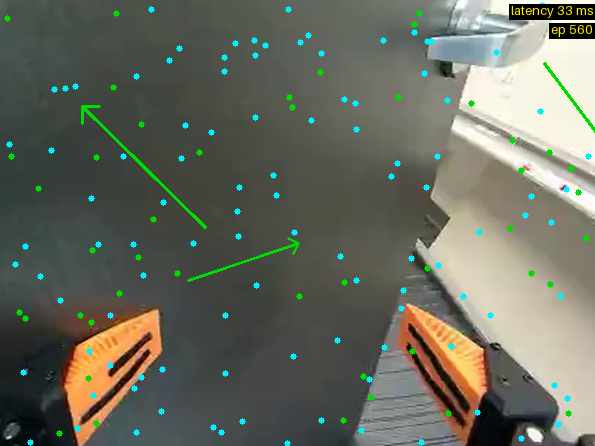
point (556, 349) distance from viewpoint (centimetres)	99.0
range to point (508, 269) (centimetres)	117.5
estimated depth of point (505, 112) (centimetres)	101.2
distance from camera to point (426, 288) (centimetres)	145.2
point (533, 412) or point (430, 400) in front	point (533, 412)
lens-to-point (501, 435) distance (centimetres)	10.9
